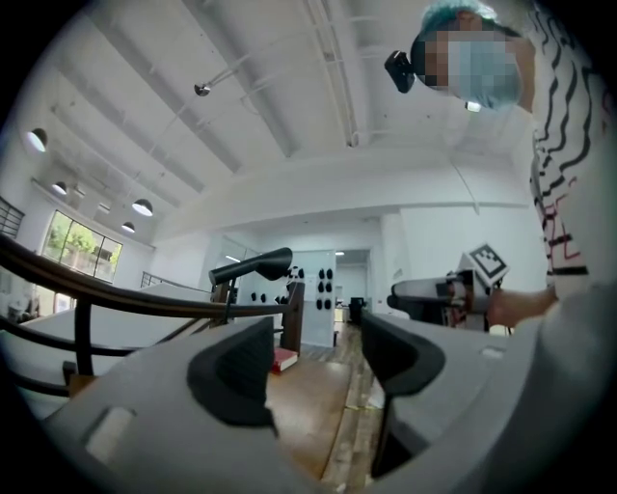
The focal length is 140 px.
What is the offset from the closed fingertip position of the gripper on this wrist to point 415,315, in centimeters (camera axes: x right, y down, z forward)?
(16.3, 6.8, 9.4)

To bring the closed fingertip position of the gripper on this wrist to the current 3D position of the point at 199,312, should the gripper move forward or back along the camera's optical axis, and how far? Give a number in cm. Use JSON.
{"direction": "forward", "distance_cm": 43.4}

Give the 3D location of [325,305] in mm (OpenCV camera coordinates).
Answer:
(279, 1522, 3488)

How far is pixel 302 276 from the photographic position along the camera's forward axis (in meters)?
3.84

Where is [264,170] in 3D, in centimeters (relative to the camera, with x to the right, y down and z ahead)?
(-106.4, -160.0, 283.8)

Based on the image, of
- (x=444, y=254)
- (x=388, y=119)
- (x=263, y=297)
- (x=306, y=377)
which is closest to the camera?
(x=306, y=377)

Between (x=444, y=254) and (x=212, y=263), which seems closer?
(x=444, y=254)

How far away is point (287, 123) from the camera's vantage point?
81.02 inches

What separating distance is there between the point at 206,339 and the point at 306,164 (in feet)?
9.37

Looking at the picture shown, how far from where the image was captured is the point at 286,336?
1381mm

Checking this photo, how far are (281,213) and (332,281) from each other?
2.25 m

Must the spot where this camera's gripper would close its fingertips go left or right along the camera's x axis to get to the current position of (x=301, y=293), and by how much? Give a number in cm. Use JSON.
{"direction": "left", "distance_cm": 16.7}

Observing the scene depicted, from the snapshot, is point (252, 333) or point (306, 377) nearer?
point (252, 333)

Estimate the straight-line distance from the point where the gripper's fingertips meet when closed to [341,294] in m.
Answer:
4.83

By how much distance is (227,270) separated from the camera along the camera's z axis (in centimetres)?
40.9

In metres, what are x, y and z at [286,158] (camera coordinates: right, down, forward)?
(-0.551, -1.731, 2.653)

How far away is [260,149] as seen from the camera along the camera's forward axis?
2.58 metres

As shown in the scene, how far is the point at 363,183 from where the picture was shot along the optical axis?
1922 millimetres

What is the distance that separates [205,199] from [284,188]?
2578mm

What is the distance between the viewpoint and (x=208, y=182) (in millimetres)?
3354

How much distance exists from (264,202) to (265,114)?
150.5 centimetres

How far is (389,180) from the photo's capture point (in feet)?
5.99

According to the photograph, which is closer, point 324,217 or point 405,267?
point 405,267

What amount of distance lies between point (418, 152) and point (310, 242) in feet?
10.38

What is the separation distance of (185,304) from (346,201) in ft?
6.34

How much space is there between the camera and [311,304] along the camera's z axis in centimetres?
355.8

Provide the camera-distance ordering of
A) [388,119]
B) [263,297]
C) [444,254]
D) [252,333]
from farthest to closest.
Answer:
1. [263,297]
2. [388,119]
3. [444,254]
4. [252,333]
